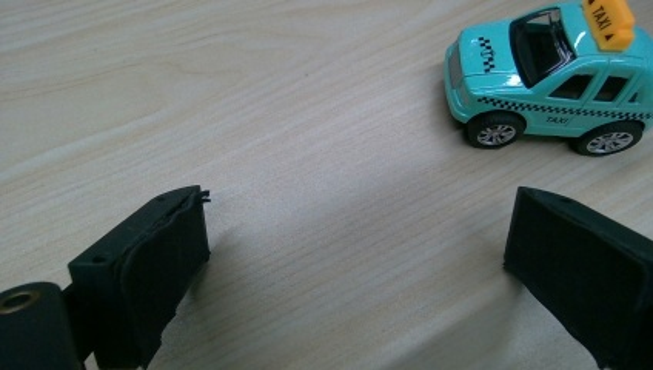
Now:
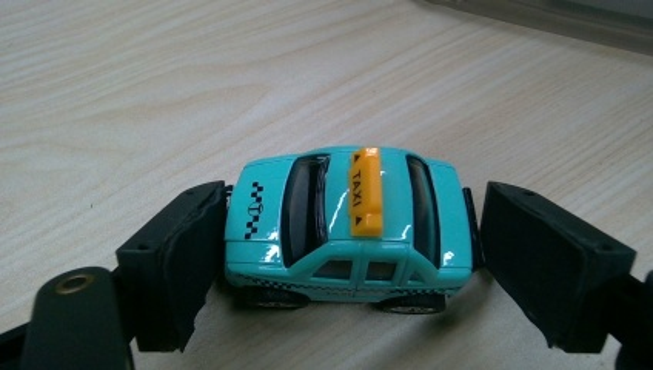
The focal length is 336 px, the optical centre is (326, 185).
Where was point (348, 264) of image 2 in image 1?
[586, 81]
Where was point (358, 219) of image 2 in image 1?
[608, 37]
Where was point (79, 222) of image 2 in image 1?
[299, 86]
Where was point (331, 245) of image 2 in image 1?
[582, 59]
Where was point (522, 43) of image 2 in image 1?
out of view
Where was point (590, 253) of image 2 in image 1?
on the gripper
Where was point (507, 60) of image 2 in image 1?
out of view
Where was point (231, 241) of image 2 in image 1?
[471, 75]
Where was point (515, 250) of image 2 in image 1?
on the gripper
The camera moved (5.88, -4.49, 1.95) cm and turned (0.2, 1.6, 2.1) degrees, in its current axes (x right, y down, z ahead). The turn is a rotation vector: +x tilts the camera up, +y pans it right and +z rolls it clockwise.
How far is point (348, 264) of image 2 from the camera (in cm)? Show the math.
Same point in image 1: (586, 81)
Lens distortion: small
Without the rotation = (586, 81) rotated by (-0.2, -1.6, -2.1) degrees = (567, 75)
Shift in x = 567 − 348 = 219 px
Pixels from centre = 567 − 326 = 241 px
Depth = (focal length × move right − pixels from centre × move ahead) ÷ shift = (336 × 5.88 − 241 × 1.95) ÷ 219 = (1975.68 − 469.95) ÷ 219 = 1505.73 ÷ 219 = 6.9 cm
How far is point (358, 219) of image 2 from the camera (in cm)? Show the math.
Same point in image 1: (608, 37)
Lens distortion: small
Without the rotation = (608, 37) rotated by (-0.2, -1.6, -2.1) degrees = (587, 32)
Shift in x = 587 − 358 = 229 px
Pixels from centre = 587 − 326 = 261 px
Depth = (focal length × move right − pixels from centre × move ahead) ÷ shift = (336 × 5.88 − 261 × 1.95) ÷ 229 = (1975.68 − 508.95) ÷ 229 = 1466.73 ÷ 229 = 6.4 cm
